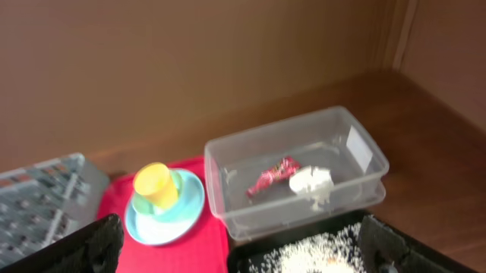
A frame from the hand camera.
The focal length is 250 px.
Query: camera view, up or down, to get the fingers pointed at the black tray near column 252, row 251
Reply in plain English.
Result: Go down.
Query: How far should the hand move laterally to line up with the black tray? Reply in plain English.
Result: From here, 0.020 metres to the right.
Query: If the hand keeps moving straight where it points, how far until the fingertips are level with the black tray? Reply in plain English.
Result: Around 0.249 metres to go.
